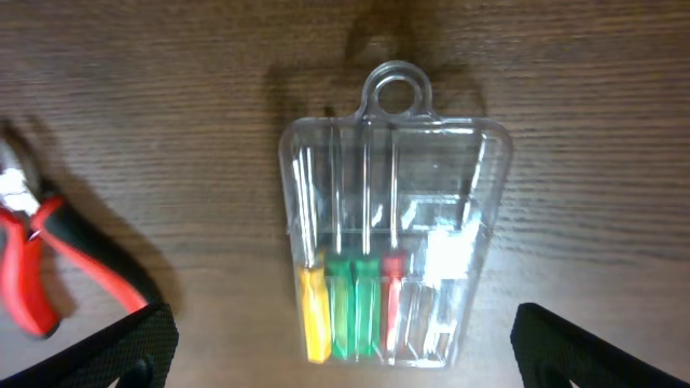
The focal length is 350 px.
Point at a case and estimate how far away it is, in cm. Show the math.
Pixel: (394, 177)
Edges: (286, 209), (495, 218)
Size in the image = √((495 - 286)² + (218 - 209)²) = 209 px
Real size ≈ 8.4 cm
Distance from the camera = focal length · real size / size in the image = 350 · 8.4 / 209 = 14.1 cm
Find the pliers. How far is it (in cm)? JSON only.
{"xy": [63, 227], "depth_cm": 13.9}
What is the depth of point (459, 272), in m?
0.154
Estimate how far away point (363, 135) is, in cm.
12.4
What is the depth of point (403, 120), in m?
0.121
